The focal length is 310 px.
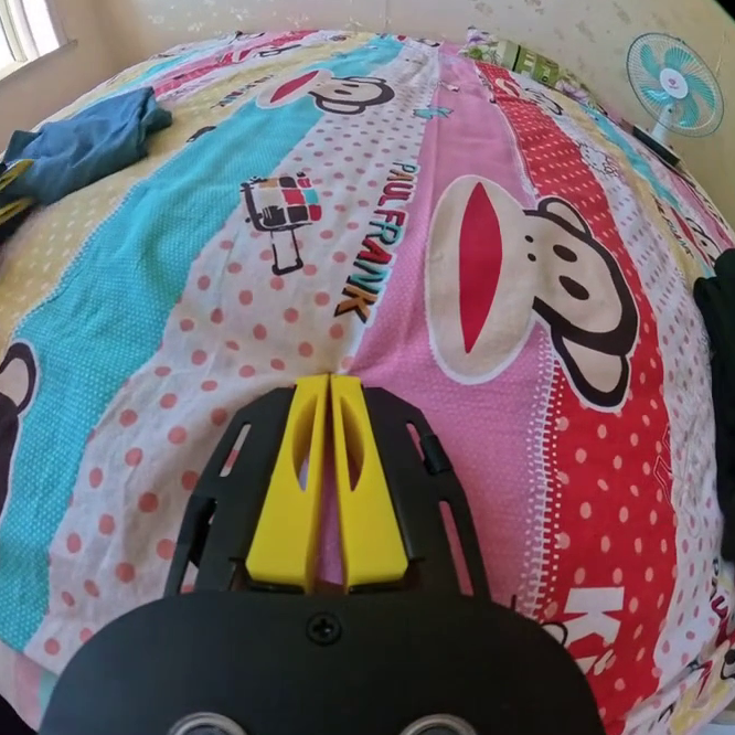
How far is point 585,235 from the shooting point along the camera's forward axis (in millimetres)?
218

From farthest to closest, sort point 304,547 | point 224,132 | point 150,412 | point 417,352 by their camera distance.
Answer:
point 224,132 → point 417,352 → point 150,412 → point 304,547

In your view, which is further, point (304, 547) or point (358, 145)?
point (358, 145)

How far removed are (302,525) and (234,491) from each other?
0.020 metres

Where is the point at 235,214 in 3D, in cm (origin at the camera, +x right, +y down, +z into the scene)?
(-8.3, -10.2, 17.9)

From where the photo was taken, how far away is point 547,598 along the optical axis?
92 mm

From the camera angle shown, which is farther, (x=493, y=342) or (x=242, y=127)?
(x=242, y=127)

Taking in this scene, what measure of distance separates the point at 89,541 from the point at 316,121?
369mm

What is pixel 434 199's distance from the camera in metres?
0.215

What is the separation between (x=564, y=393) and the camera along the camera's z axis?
14.1 cm

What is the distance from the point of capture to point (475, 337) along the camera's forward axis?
15.5 centimetres

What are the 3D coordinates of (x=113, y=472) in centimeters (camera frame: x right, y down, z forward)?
(-10.1, 4.1, 9.2)

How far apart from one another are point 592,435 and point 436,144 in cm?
28.7

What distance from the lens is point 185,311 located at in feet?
0.462

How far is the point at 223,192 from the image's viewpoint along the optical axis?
0.616ft

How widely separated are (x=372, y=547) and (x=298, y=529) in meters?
0.017

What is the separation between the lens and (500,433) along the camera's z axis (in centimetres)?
12.8

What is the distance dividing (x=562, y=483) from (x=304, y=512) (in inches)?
4.49

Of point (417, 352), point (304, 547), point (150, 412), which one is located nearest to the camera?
point (304, 547)

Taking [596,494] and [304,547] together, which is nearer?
[304,547]

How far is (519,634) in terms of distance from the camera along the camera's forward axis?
4.1 cm

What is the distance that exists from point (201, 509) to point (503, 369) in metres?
0.139

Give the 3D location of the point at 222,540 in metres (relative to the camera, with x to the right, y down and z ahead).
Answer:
(-0.032, 0.039, 0.057)
